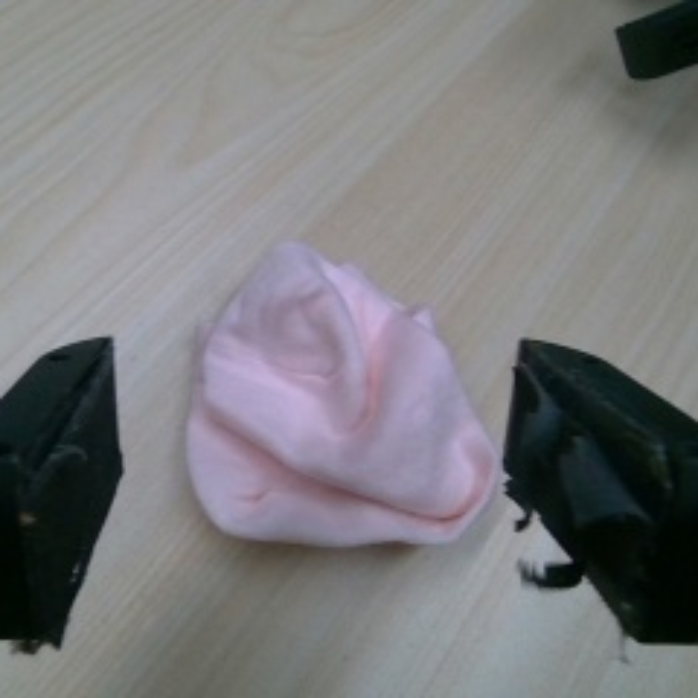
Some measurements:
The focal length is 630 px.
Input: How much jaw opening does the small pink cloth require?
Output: Roughly 3.2 inches
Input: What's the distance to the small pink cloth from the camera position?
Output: Roughly 7.1 inches
